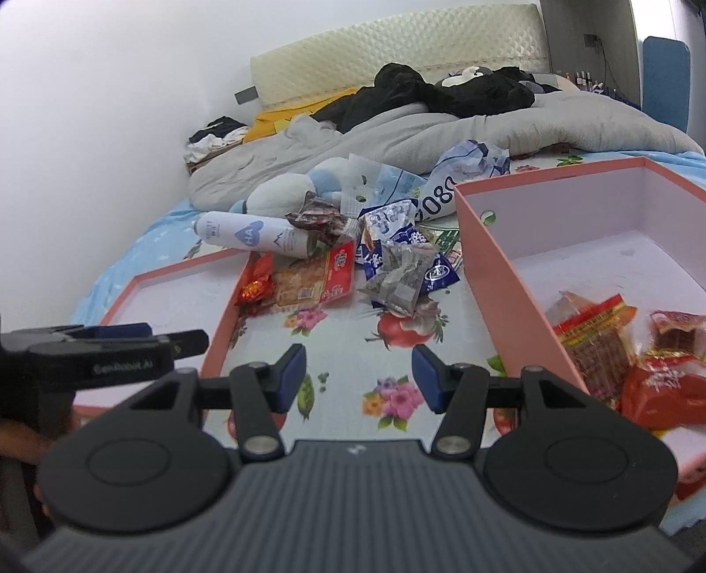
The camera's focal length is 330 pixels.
Find the distance between pixel x=105, y=347 and the camera.
Answer: 13.0cm.
Measure the straight-line distance from pixel x=282, y=14 to pixel x=295, y=258.
Answer: 196.8cm.
what depth is pixel x=282, y=14 at
Answer: 156.3cm.
Is pixel x=295, y=258 farther from the camera than pixel x=399, y=297? Return a boolean.
Answer: True
Given pixel x=523, y=394 and pixel x=565, y=169, return the one farther from the camera.
Answer: Pixel x=565, y=169.
